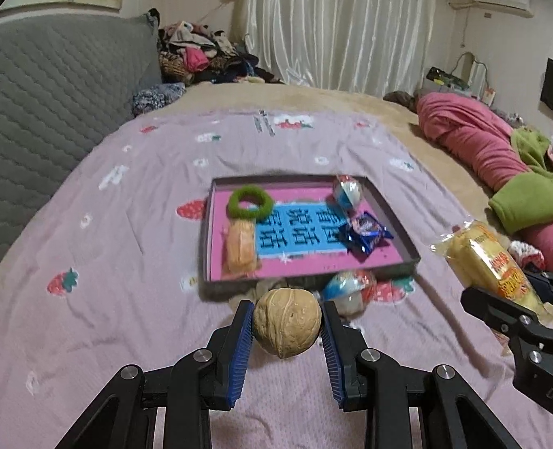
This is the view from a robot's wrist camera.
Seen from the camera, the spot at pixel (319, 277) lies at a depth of 11.7 in.
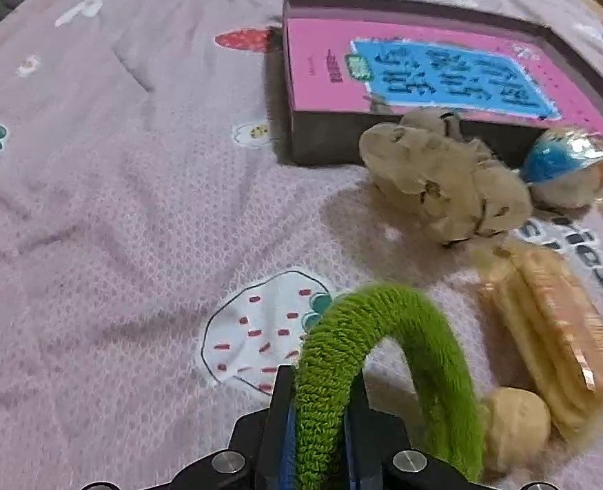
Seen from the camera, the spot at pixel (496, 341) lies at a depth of 6.6 in.
